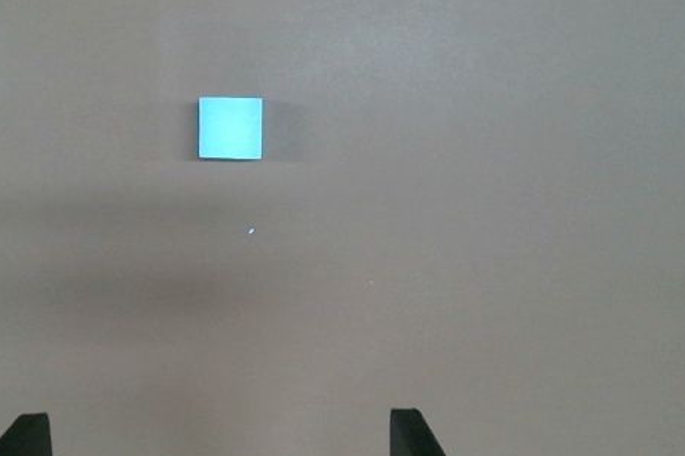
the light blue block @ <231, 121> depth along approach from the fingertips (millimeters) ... 407
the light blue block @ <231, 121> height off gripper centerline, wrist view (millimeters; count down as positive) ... -101
